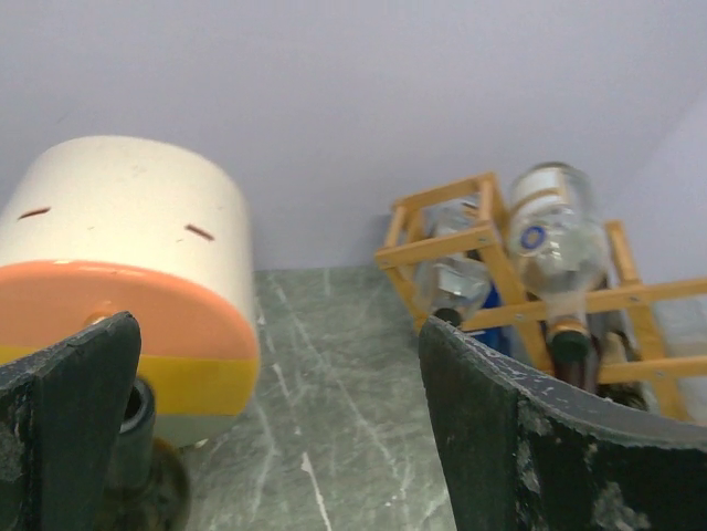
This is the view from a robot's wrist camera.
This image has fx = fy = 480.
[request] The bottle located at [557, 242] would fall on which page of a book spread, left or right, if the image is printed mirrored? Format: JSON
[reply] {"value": "left"}
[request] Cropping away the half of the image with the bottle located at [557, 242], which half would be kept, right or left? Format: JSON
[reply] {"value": "left"}
